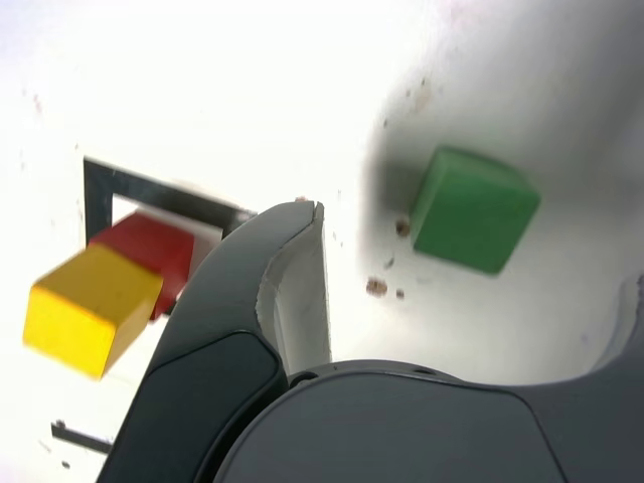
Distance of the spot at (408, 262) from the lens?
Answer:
roughly 21.9 centimetres
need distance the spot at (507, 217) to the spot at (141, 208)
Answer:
roughly 19.7 centimetres
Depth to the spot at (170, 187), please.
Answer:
roughly 22.4 centimetres
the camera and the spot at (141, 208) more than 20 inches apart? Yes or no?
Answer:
no
